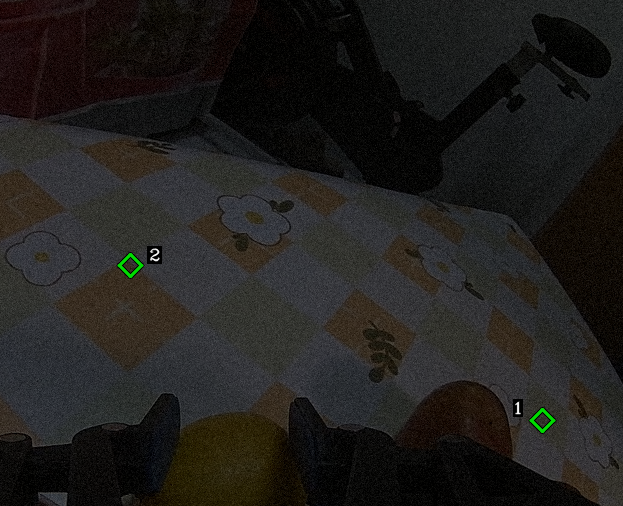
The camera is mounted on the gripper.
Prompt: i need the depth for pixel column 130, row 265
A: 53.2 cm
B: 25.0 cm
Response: B: 25.0 cm

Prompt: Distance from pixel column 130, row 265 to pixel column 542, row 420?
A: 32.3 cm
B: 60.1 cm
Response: A: 32.3 cm

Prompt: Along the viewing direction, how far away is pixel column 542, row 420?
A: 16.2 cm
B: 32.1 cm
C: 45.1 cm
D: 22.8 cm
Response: B: 32.1 cm

